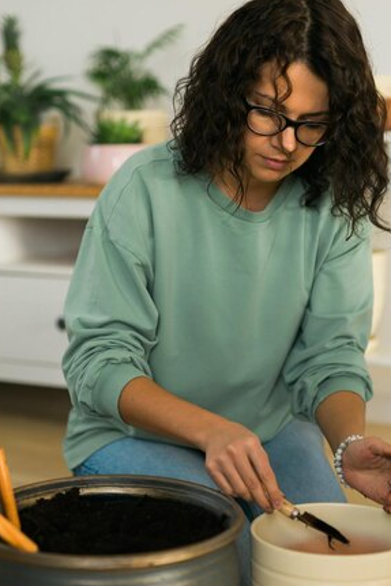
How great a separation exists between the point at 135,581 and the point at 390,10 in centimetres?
207

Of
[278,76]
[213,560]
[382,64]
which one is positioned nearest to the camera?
[213,560]

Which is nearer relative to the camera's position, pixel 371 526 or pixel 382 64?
pixel 371 526

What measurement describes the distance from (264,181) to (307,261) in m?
0.16

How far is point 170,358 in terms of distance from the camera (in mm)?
1833

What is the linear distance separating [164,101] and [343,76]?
176 centimetres

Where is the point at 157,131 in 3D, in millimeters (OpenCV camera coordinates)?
(-102, -434, 3176)

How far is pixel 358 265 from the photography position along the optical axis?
1.92 metres

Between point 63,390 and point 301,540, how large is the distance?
2072 mm

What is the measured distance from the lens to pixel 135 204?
5.80 feet

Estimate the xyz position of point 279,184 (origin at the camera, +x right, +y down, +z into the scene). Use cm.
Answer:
(13, -17, 186)

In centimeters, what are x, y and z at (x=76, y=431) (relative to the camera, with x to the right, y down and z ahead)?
(-19, 22, 185)

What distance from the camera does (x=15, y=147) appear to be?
3.21 meters

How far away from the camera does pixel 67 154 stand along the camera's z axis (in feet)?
11.6

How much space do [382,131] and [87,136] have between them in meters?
1.83

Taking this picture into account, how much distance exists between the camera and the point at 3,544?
1314mm

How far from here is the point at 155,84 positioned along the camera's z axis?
3233 millimetres

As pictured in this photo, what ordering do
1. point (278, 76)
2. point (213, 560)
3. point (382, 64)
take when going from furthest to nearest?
1. point (382, 64)
2. point (278, 76)
3. point (213, 560)

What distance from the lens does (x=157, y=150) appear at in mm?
1831

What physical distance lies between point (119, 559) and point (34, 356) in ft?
6.04

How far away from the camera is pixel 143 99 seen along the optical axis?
330cm
